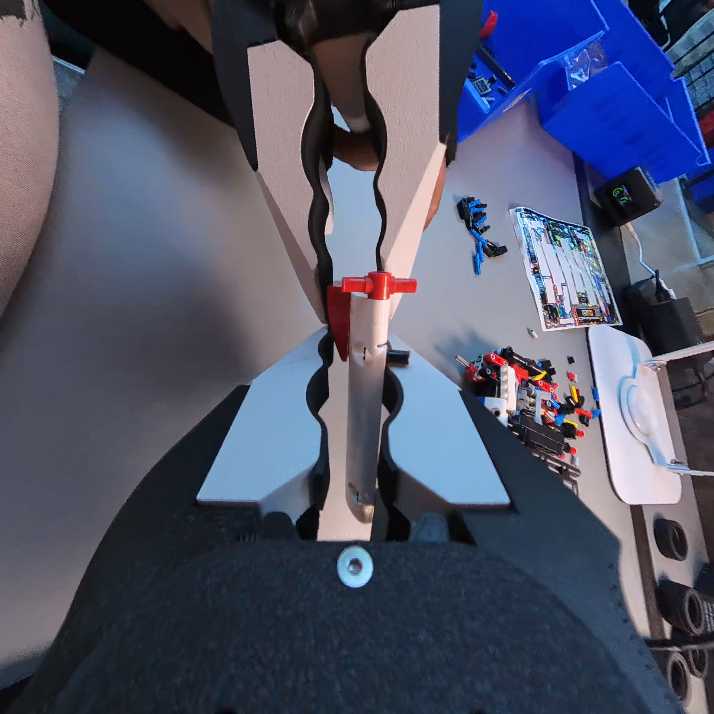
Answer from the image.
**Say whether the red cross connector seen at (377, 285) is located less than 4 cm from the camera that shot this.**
no

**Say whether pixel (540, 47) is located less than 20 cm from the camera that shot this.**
no

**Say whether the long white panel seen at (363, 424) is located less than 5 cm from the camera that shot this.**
no

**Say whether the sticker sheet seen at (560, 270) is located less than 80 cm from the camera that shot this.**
yes

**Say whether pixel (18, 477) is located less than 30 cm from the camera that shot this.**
yes

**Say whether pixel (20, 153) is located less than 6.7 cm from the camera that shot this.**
no

